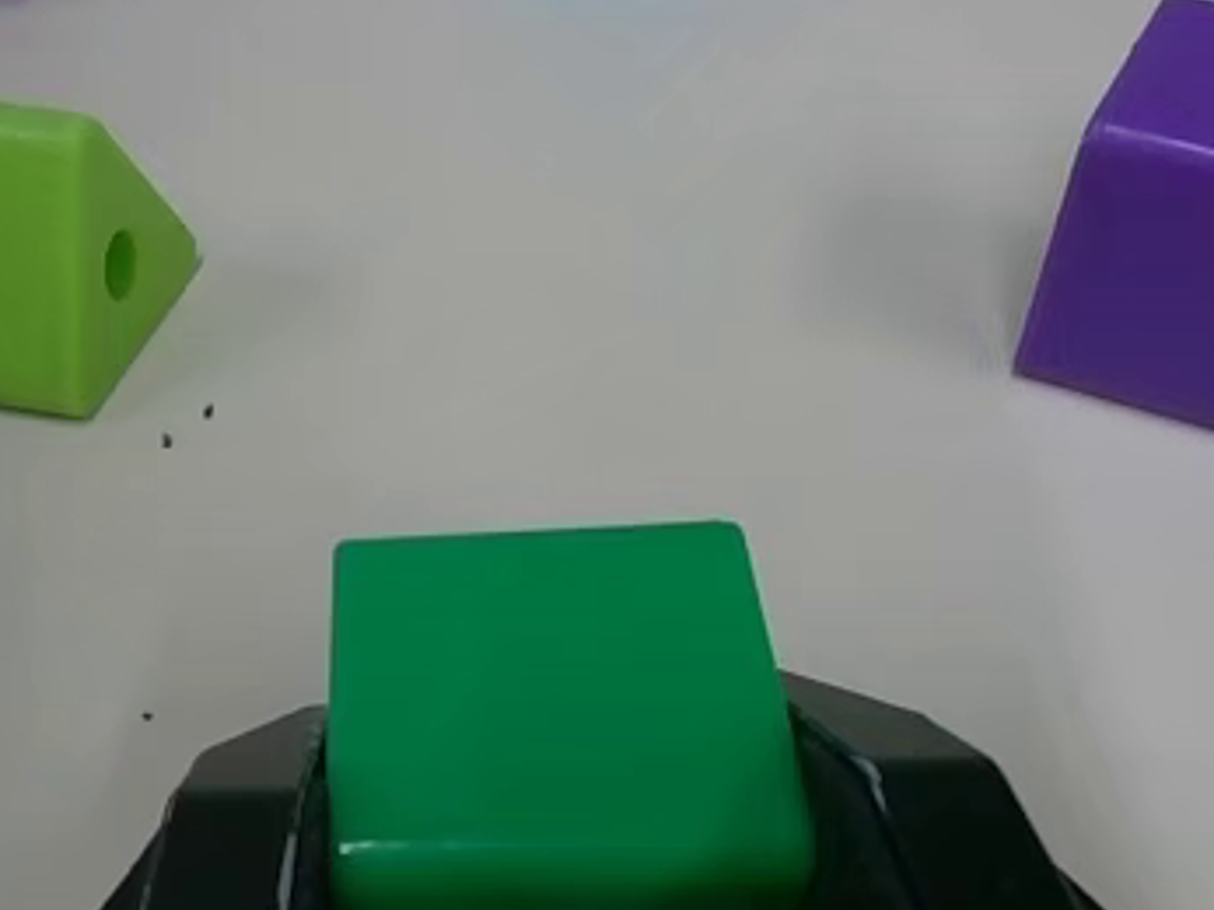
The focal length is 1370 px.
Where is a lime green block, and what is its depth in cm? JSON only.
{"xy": [568, 803], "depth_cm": 7.9}
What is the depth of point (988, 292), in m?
0.142
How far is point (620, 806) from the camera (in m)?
0.079
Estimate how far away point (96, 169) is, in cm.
14.3
